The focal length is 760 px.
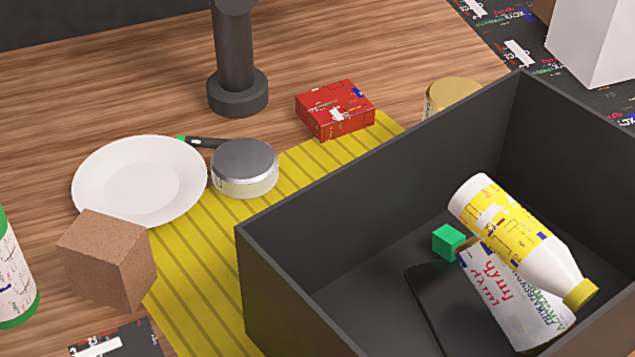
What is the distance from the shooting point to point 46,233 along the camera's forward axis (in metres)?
0.897

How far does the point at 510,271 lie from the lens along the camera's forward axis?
738 mm

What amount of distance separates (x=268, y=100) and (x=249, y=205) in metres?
0.203

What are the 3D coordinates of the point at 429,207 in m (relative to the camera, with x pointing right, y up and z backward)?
(0.130, -0.034, -0.891)

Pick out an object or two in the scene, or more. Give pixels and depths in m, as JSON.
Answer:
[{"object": "block", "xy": [447, 242], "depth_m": 0.843}, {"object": "can", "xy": [514, 299], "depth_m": 0.736}, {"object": "box", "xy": [334, 110], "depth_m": 1.014}]

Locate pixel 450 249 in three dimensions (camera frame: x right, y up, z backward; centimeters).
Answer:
(14.6, -7.8, -84.4)

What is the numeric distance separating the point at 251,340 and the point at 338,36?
573 millimetres

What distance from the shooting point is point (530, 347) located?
73.7 cm

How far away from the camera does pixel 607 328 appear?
2.140 feet

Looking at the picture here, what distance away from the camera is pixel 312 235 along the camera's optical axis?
76.3 centimetres

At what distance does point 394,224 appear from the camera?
860mm

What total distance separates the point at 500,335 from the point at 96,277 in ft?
1.397

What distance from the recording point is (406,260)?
0.867m

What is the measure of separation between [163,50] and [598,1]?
1277mm

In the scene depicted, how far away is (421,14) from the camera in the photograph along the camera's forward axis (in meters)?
1.238
